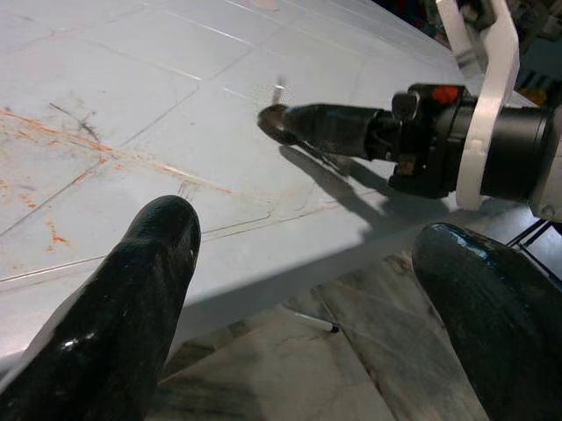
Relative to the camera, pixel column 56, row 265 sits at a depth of 0.140m.
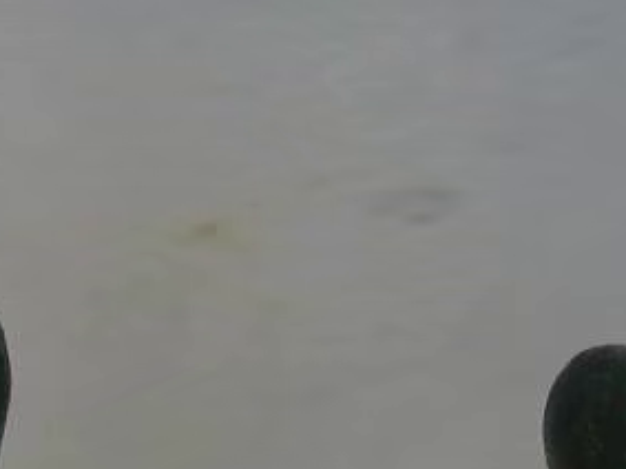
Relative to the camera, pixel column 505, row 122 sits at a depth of 0.289m.
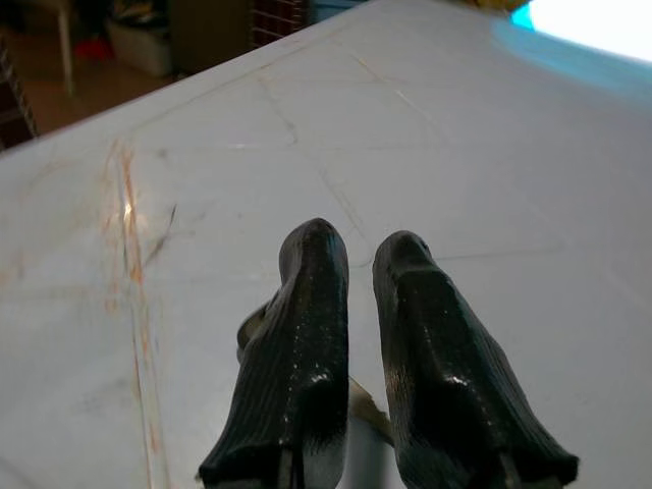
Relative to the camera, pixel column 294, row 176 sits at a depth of 0.235m.
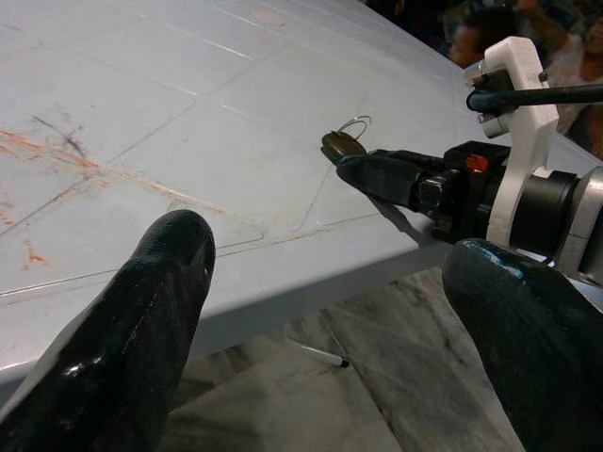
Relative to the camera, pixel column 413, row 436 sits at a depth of 0.885m.
